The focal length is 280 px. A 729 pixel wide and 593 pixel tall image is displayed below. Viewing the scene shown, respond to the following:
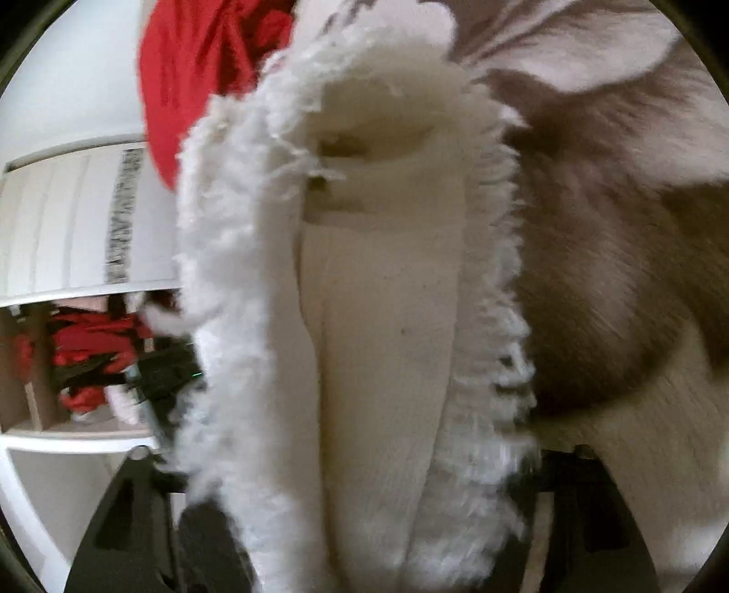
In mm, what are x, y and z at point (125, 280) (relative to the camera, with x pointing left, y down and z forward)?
(1225, -141, 1075)

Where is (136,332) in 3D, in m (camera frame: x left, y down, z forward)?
(1.203, 0.134, 1.151)

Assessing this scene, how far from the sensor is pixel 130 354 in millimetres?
1128

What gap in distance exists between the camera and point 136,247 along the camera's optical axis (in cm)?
110.7

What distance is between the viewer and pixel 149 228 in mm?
1147

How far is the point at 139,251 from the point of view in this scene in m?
1.119

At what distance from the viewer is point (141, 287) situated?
3.698ft

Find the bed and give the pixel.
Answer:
(614, 227)

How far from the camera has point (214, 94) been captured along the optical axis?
0.337 meters

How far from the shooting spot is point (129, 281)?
1090mm

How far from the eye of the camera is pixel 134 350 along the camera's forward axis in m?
1.143

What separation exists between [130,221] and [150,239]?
17.5cm
